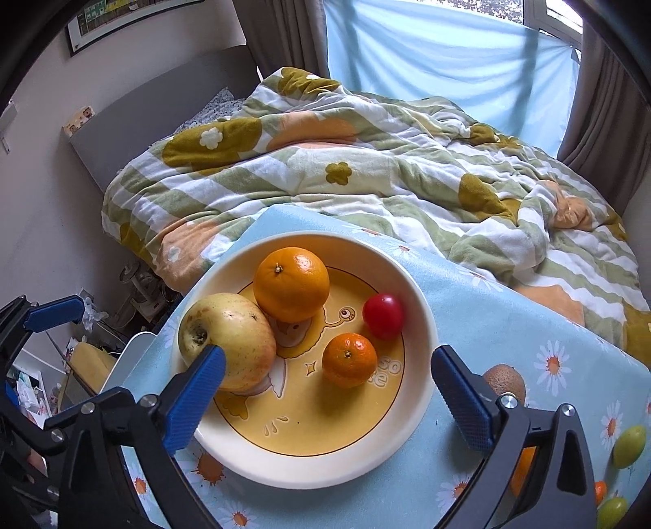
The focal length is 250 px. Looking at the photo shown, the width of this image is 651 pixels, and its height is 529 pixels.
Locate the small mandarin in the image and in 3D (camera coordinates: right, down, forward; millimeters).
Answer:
[349, 359], at (15, 51, 151)

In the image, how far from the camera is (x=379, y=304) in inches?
6.93

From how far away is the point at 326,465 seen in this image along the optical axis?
0.418 ft

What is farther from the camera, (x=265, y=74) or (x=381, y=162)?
(x=265, y=74)

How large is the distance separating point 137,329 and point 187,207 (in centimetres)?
85.8

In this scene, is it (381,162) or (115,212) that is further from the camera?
(115,212)

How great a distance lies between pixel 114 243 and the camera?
2.716 ft

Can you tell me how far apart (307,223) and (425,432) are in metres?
0.24

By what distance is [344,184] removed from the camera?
57.4cm

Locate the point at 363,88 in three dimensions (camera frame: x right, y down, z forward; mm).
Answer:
(211, -1068, 1096)

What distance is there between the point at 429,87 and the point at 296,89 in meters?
0.73

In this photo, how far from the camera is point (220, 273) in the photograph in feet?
0.68

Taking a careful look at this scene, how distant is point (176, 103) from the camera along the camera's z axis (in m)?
0.79

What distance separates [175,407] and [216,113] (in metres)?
1.22

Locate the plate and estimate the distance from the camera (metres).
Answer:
(423, 325), 0.163 metres

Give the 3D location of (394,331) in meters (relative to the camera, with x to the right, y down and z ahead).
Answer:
(0.050, 0.039, 0.173)

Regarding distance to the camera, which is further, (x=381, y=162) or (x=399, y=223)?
(x=381, y=162)

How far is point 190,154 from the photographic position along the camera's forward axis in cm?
63.4

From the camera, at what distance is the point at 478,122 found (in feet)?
2.47
